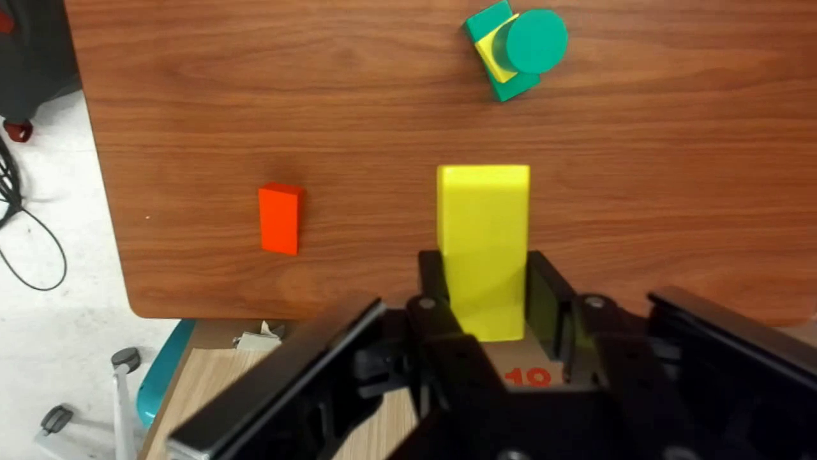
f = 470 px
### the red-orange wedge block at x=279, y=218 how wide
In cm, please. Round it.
A grasp on the red-orange wedge block at x=279, y=218 requires a jaw opening of about 3 centimeters.

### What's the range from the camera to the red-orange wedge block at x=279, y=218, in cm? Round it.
Looking through the camera, the red-orange wedge block at x=279, y=218 is about 37 centimeters away.

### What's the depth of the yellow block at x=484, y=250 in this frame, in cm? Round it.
The range from the camera to the yellow block at x=484, y=250 is 16 centimeters.

